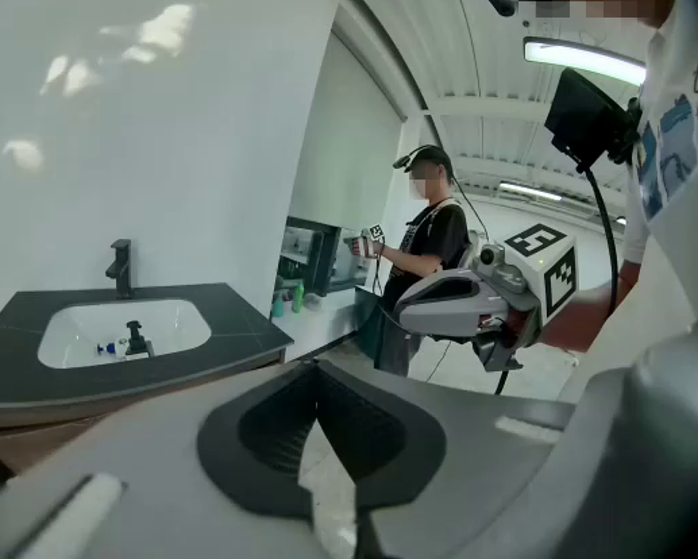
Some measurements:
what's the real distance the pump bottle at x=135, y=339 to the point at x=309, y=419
around 58.8cm
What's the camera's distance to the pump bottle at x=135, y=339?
around 35.1cm
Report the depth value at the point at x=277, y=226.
around 93.4cm
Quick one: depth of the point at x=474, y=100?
around 179.8cm
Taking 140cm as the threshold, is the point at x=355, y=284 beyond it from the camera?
yes
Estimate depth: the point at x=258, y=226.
around 84.5cm
